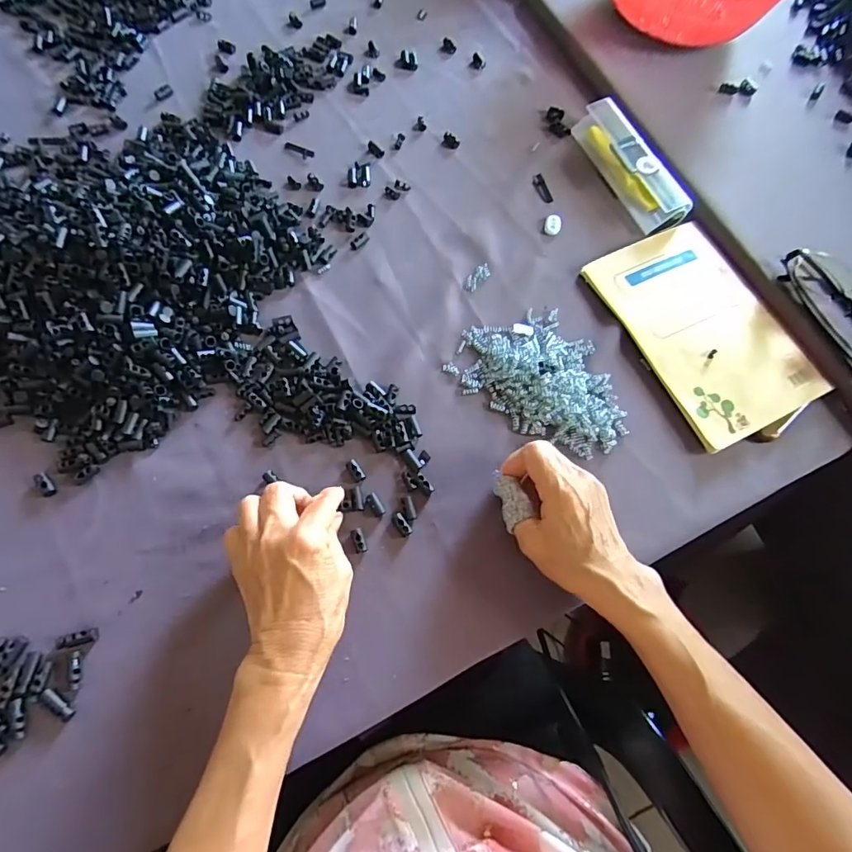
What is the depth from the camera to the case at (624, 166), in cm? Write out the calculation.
Edges: (586, 105), (674, 225)
Actual size across the view ≈ 15.3 cm
Apparent size = √((674 - 586)² + (225 - 105)²) = 149 px
Focal length ≈ 480 px
Distance from the camera = focal length × actual size / apparent size = 480 × 15.3 / 149 = 49.3 cm
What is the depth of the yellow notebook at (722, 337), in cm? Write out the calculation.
Edges: (630, 244), (768, 435)
Actual size across the view ≈ 21.8 cm
Apparent size = √((768 - 630)² + (435 - 244)²) = 236 px
Distance from the camera = focal length × actual size / apparent size = 480 × 21.8 / 236 = 44.3 cm
